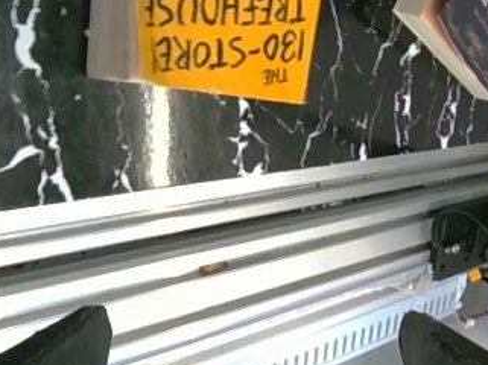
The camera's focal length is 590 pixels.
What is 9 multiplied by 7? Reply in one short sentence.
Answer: 9 multiplied by 7 is 63.
What's the lateral misalignment of the alu rail @ x=230, y=285 relative to the jaws? I need it in mm. Reply in plain English.
Answer: I need to move sideways to line up with the alu rail @ x=230, y=285, and the move is 20 millimetres to the left.
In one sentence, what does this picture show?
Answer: It shows an orange-yellow book on a black marble-patterned surface, beside a set of pale metal rails.
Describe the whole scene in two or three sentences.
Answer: A book with an orange-yellow cover lies upside down to the camera on a black surface with white marble-like veins, and part of another object shows in the top right corner. Pale metal rails run across the picture below the dark surface. Dark gripper tips show at the bottom corners, and there is a black part with a cable at the right.
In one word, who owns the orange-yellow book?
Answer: Unknown
